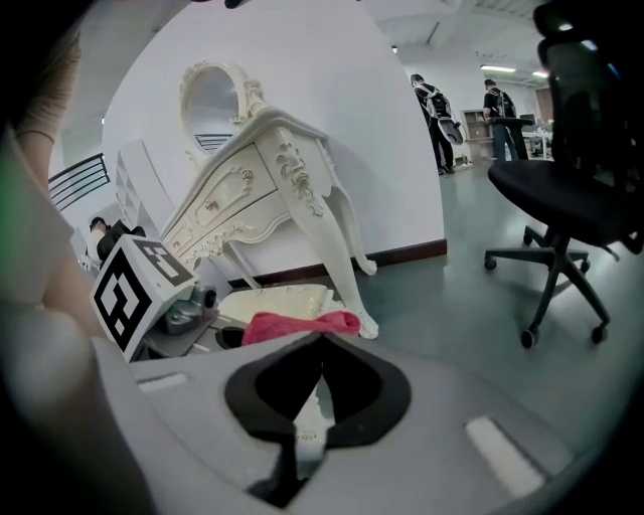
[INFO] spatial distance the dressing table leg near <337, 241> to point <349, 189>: 45.0 centimeters
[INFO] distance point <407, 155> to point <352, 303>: 66.2 centimeters
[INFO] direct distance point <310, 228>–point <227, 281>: 158.7 centimeters
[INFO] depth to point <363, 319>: 53.7 centimeters
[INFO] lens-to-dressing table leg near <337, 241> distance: 37.0 centimeters
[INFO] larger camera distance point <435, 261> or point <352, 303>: point <435, 261>
